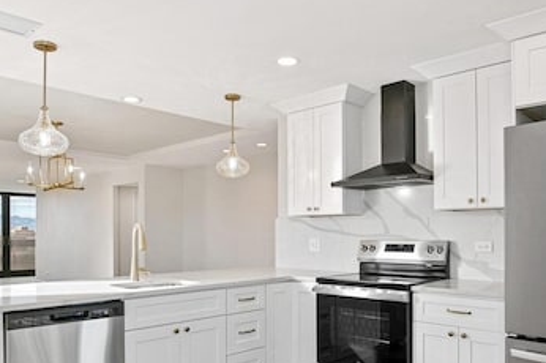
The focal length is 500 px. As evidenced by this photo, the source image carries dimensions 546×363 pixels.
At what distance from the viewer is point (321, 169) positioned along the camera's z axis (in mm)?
4103

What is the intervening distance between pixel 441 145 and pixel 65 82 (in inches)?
108

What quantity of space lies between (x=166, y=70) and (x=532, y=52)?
89.7 inches

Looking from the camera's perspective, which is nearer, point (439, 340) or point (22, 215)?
point (439, 340)

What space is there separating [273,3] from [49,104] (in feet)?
9.83

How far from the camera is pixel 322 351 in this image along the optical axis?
3.49m

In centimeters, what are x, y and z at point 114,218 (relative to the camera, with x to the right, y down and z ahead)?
(-280, 68, 884)

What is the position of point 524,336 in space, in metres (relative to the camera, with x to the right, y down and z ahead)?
(1.28, 0.79, 2.41)

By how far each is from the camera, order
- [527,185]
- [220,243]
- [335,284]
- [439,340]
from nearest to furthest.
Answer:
[527,185] < [439,340] < [335,284] < [220,243]

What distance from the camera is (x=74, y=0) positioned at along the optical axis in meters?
2.53

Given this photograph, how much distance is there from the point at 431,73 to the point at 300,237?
184cm

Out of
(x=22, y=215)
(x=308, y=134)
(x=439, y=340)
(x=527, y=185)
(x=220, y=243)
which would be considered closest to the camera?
(x=527, y=185)

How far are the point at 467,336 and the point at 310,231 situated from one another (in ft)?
6.17

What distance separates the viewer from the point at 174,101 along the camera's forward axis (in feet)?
14.2

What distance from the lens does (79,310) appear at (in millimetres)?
2633

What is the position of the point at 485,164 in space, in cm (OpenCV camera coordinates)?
(137, -10, 318)

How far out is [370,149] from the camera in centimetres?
410

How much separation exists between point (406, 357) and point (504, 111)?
167 centimetres

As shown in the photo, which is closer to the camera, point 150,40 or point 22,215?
point 150,40

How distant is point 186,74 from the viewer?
3650 mm

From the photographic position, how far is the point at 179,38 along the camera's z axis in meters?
3.00

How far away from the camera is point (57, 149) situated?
9.53 ft

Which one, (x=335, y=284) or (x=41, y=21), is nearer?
(x=41, y=21)
